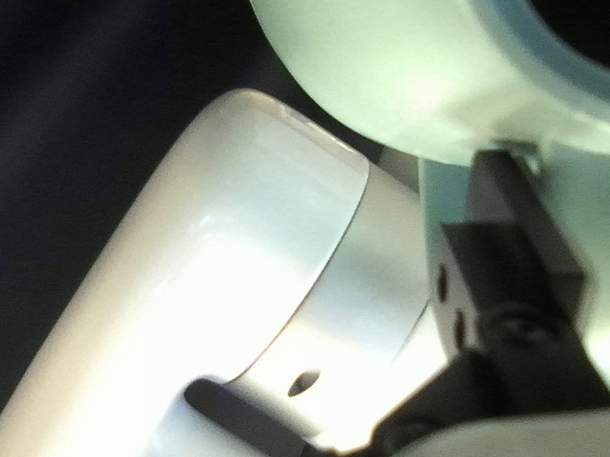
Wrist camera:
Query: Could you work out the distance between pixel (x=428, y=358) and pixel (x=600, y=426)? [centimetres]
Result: 22.3 centimetres
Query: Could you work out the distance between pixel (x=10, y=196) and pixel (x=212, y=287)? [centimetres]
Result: 37.2 centimetres
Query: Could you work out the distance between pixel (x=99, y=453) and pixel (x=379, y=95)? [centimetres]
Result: 18.5 centimetres
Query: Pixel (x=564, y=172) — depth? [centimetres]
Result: 13.5 centimetres
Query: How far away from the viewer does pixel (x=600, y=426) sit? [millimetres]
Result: 79 millimetres
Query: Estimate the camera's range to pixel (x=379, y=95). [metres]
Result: 0.144 metres
